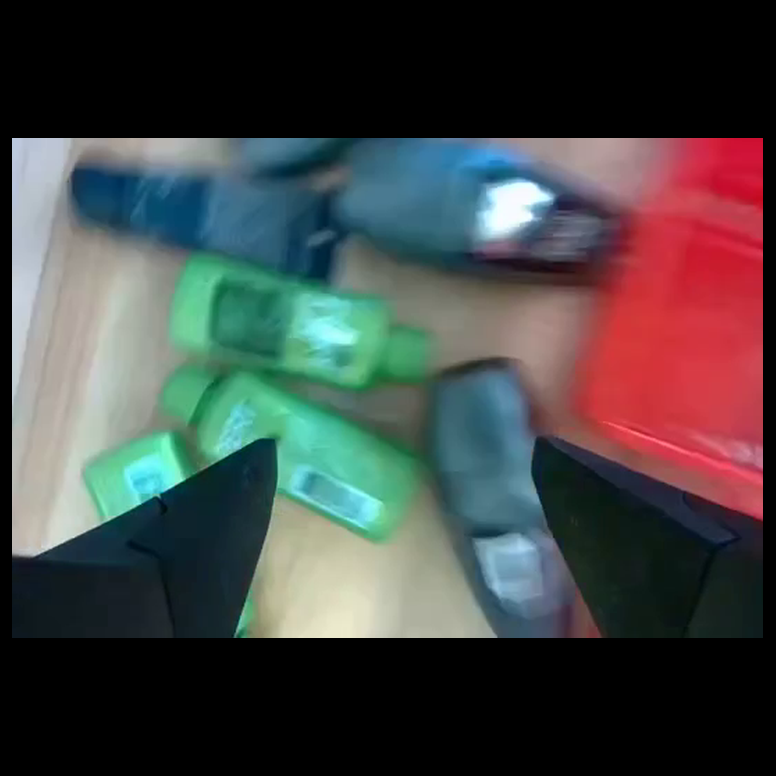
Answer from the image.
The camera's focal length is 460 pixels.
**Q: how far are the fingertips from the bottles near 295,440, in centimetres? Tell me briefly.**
Roughly 5.7 cm.

